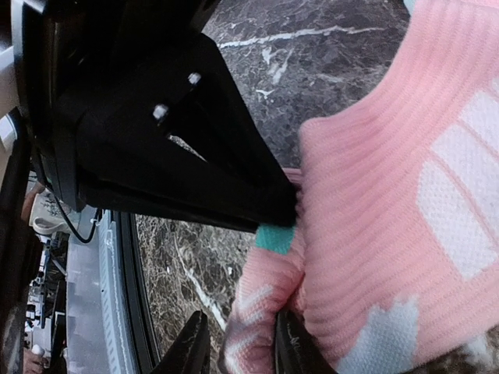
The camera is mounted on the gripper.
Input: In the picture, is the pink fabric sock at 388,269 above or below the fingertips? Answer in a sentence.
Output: The pink fabric sock at 388,269 appears above the fingertips in the picture.
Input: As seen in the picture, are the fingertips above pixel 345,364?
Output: Yes.
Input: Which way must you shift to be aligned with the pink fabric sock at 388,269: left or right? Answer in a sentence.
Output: With respect to the fingers, the pink fabric sock at 388,269 is located on the right.
